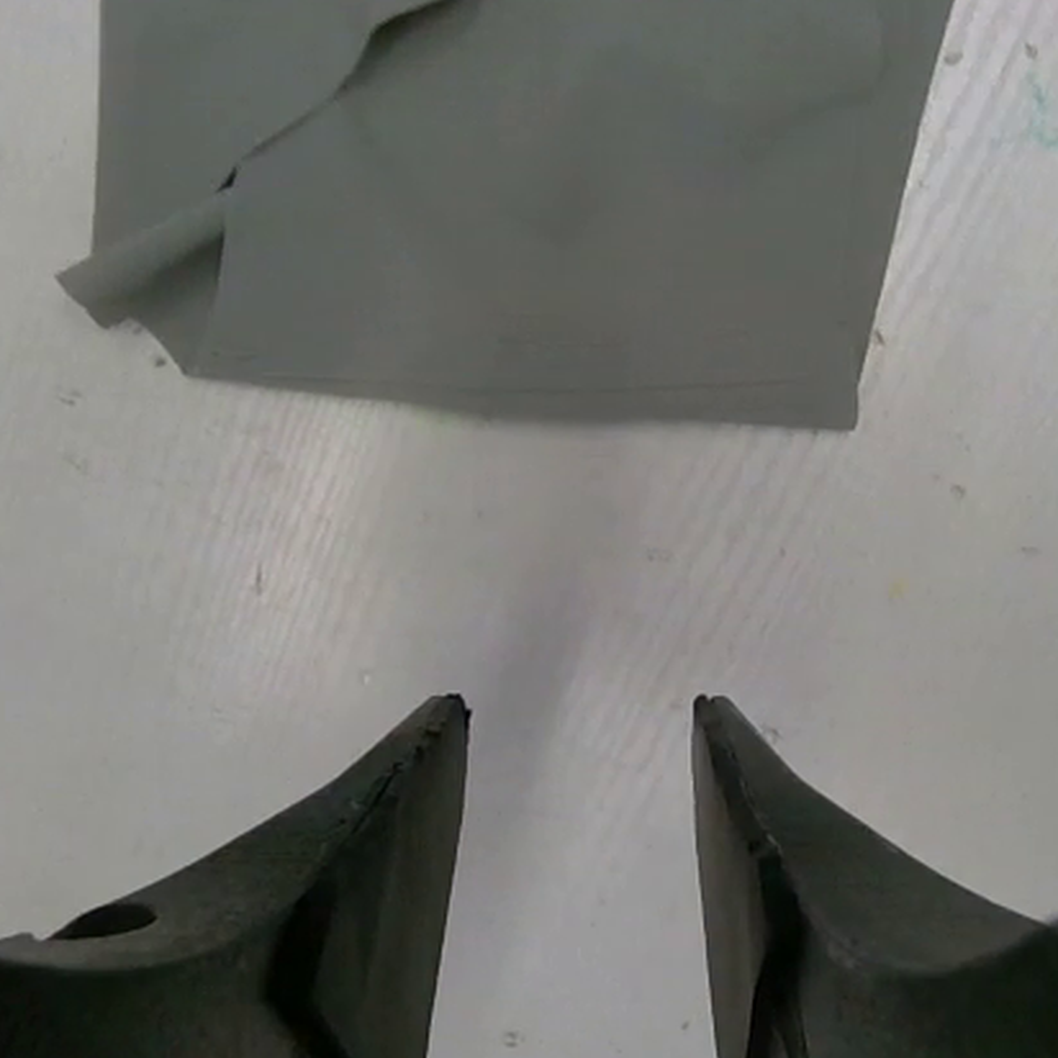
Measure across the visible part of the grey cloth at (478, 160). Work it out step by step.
Real size ≈ 15.0 cm
Endpoints: (100, 149), (906, 174)
Apparent size = √((906 − 100)² + (174 − 149)²) = 806 px
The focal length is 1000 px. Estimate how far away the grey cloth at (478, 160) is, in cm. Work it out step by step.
Distance = focal length × real size / apparent size = 1000 × 15.0 / 806 = 18.6 cm
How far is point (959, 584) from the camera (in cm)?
21.3
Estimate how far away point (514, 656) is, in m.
0.208
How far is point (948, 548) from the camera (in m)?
0.211
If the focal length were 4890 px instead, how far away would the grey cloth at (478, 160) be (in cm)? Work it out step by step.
Distance = focal length × real size / apparent size = 4890 × 15.0 / 806 = 91.0 cm
